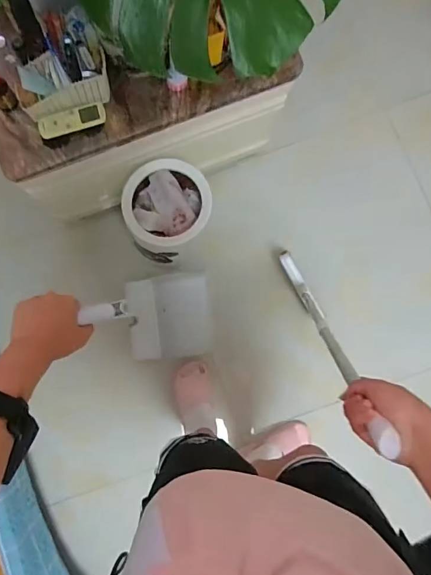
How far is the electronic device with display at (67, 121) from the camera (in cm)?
87.4
